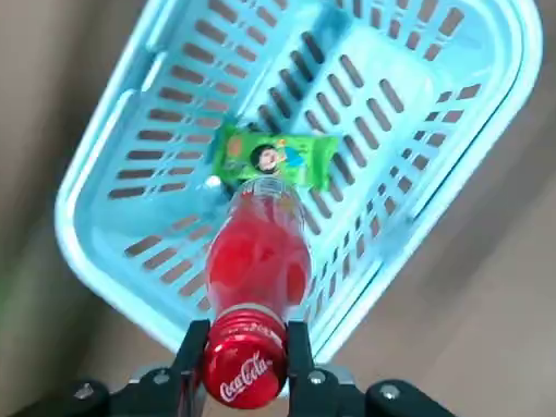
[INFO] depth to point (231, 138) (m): 0.429
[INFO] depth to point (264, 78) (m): 0.442
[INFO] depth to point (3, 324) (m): 0.590
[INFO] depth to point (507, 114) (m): 0.237
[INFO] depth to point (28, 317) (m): 0.577
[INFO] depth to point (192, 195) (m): 0.470
